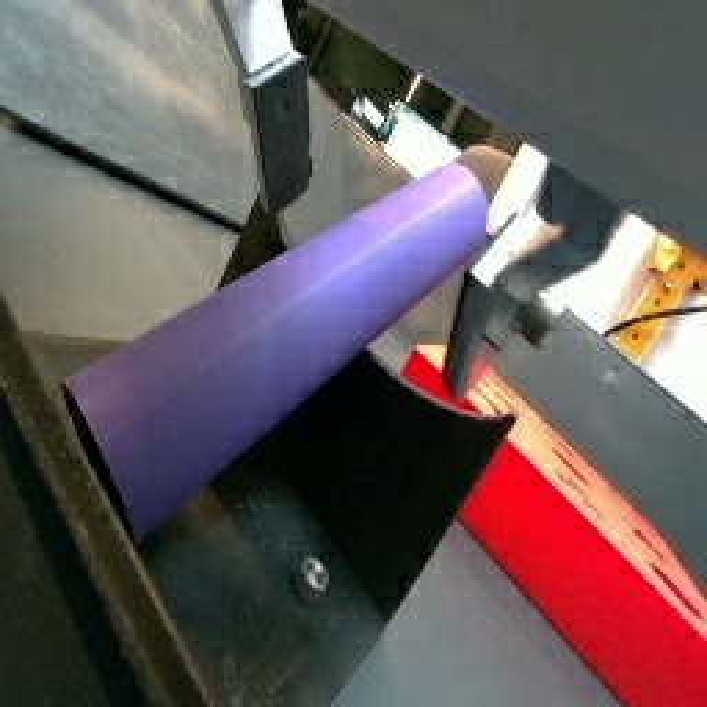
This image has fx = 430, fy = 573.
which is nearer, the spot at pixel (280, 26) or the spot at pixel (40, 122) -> spot at pixel (280, 26)
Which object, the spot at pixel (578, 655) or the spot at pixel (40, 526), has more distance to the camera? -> spot at pixel (578, 655)
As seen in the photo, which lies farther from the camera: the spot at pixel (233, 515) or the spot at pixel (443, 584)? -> spot at pixel (443, 584)
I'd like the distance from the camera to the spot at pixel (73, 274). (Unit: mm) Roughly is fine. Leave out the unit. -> 186
